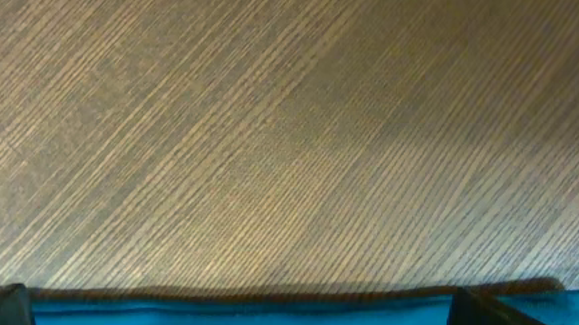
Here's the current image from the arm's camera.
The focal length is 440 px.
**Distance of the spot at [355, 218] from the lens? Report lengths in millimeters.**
229 millimeters

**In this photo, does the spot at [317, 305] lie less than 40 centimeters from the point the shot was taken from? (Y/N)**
Y

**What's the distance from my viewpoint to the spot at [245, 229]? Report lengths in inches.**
8.8 inches

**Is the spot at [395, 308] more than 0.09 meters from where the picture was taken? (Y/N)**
Y

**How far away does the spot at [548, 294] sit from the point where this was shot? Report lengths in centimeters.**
23.3 centimeters

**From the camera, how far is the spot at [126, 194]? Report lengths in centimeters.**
22.1 centimeters

